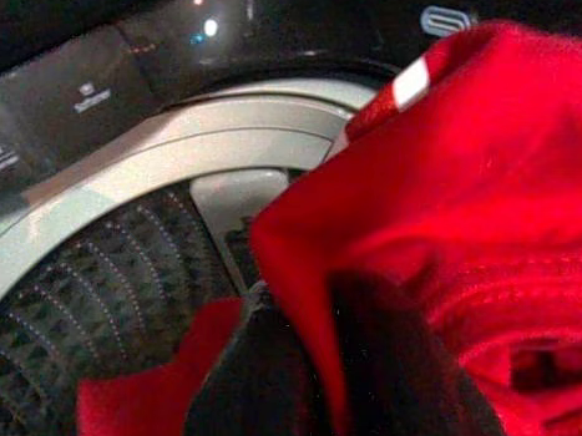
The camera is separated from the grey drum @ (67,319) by 0.495 m.
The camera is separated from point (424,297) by 0.093 m.
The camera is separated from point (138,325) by 0.570 m.
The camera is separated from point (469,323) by 0.092 m.
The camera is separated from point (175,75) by 0.395 m.
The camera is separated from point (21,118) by 0.334 m.
